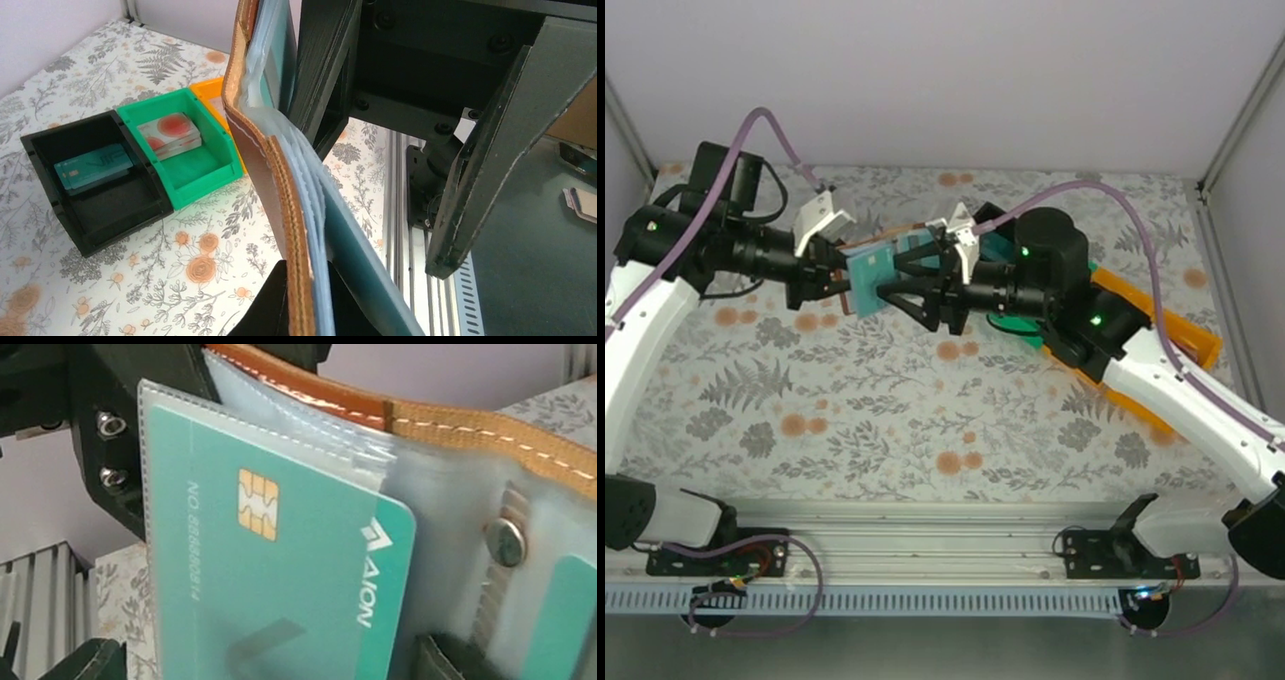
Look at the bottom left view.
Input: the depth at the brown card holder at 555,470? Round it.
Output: The brown card holder at 555,470 sits about 7 centimetres away.
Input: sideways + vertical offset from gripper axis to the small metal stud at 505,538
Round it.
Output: About 3 centimetres to the right and 3 centimetres up.
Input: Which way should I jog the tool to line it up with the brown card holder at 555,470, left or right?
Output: From what I can see, right.
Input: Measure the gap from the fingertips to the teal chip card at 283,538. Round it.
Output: About 2 centimetres from the teal chip card at 283,538.
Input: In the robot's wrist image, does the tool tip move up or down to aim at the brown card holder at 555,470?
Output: Looks like up.
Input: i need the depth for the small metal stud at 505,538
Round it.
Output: Roughly 7 centimetres.
